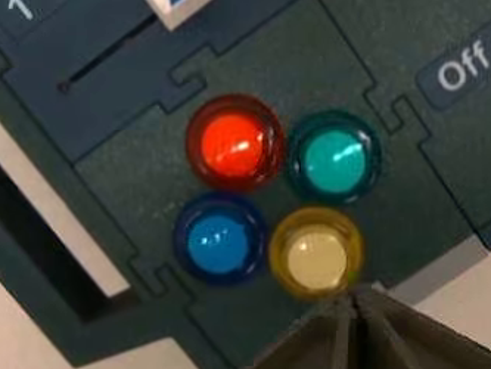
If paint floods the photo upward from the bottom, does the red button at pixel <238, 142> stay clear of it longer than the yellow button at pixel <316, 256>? yes
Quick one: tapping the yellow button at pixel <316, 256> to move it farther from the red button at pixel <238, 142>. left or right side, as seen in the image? left
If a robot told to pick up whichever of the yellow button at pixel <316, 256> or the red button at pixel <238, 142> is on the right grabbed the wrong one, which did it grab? the red button
